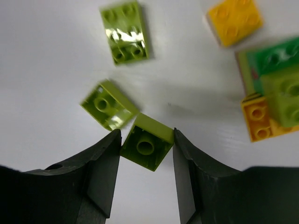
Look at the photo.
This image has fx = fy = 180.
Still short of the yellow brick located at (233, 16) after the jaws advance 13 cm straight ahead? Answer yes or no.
no

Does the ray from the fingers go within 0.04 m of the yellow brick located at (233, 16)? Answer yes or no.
no

